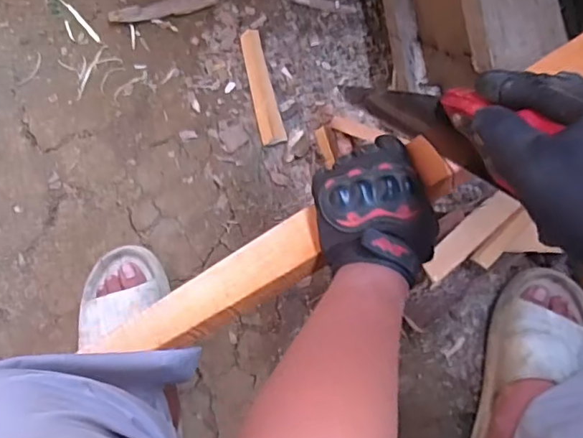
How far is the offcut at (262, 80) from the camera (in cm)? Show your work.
Endpoints: (245, 31), (275, 144)
True size ≈ 17.2 cm
Size in pixels = √((275 - 245)² + (144 - 31)²) = 117 px
Focal length ≈ 550 px
Distance from the camera = focal length · true size / size in pixels = 550 · 17.2 / 117 = 80.9 cm
